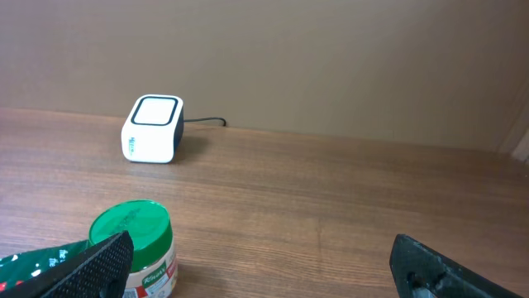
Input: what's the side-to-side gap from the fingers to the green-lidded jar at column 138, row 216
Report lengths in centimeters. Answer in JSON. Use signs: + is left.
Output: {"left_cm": 11.1}
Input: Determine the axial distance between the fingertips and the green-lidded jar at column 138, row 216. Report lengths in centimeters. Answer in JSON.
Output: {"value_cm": 11.8}
